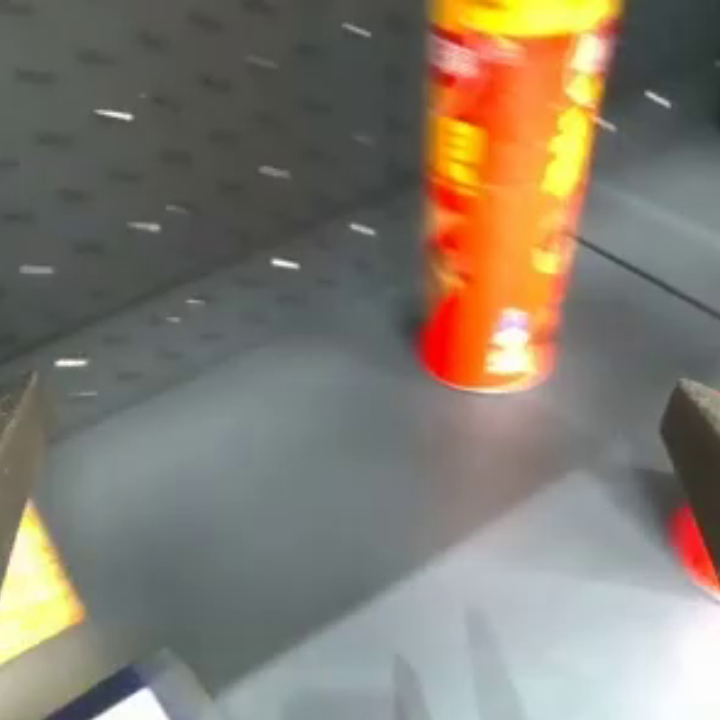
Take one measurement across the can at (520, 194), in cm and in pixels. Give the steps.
Actual size ≈ 6.3 cm
Opposite edges: (428, 191), (581, 196)
Apparent size = √((581 − 428)² + (196 − 191)²) = 153 px
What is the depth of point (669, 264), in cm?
45.6
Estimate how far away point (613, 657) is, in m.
0.298
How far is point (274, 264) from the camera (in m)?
0.413
